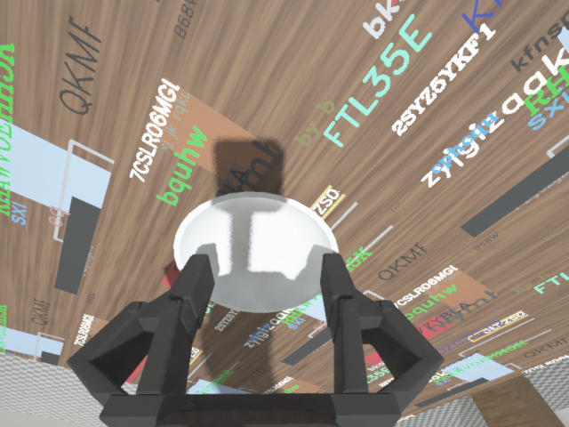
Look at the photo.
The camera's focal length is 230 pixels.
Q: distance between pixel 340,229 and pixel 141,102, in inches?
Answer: 5.1
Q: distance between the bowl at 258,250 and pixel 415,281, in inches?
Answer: 4.9
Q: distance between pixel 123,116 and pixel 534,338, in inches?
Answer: 14.7
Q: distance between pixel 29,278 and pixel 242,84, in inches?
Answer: 8.5
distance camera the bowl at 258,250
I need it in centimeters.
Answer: 15.4
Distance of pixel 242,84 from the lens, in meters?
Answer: 0.105
